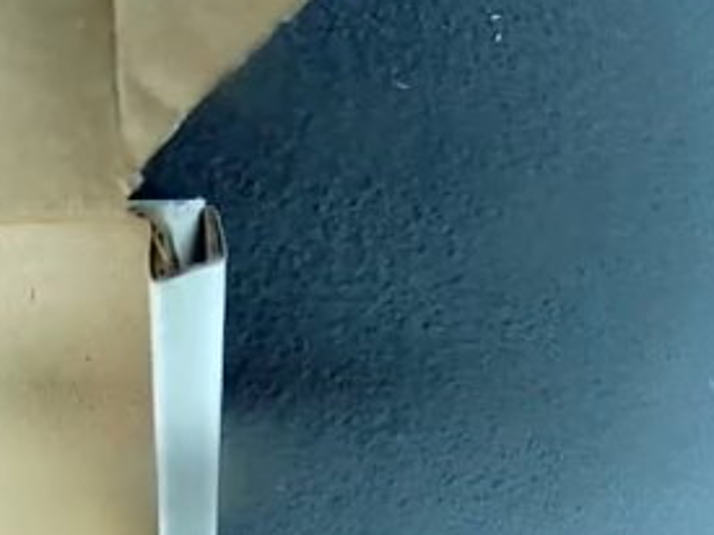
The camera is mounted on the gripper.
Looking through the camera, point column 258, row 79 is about 8 cm away.
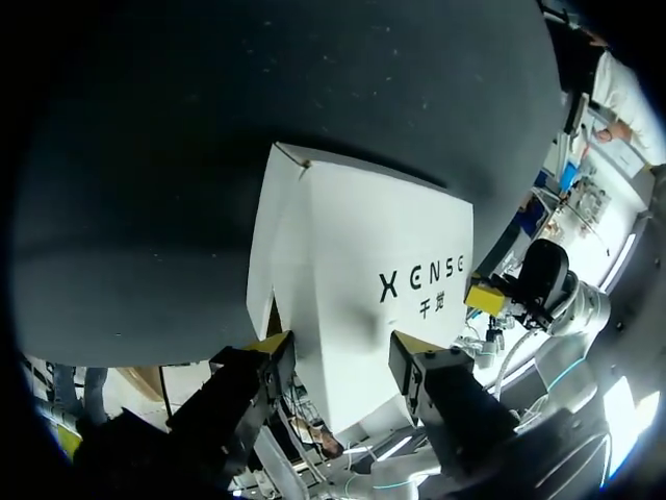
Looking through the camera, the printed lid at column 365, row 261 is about 11 cm away.
